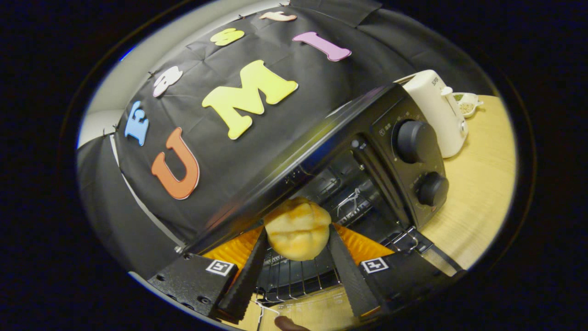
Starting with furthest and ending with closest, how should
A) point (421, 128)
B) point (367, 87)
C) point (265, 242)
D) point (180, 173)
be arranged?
1. point (180, 173)
2. point (367, 87)
3. point (265, 242)
4. point (421, 128)

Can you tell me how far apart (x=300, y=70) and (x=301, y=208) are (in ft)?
1.94

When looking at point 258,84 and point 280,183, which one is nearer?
point 280,183

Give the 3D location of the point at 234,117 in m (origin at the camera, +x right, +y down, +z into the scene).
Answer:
(-0.233, -0.230, 0.493)

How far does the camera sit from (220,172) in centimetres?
50.9

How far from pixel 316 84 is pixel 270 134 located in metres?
0.27

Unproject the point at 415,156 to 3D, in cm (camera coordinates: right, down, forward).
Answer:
(8.1, -1.2, 8.1)

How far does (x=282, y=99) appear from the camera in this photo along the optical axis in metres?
0.48

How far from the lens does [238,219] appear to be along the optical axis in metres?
0.10

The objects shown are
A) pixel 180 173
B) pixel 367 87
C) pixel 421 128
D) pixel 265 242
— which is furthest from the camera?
pixel 180 173

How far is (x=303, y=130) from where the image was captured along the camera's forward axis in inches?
18.84

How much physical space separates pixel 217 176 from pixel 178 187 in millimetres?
248

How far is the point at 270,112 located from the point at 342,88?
11.40 inches

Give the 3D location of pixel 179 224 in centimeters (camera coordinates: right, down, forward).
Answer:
(-60.4, 30.9, 54.8)

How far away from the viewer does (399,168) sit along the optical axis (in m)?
0.09

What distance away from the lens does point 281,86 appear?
18.72 inches

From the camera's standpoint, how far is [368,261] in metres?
0.07

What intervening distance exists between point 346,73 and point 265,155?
490mm

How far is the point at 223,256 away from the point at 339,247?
0.09 meters

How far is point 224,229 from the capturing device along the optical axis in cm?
10.0

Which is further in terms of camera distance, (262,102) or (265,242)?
(262,102)

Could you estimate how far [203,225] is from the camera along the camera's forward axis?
1.779ft
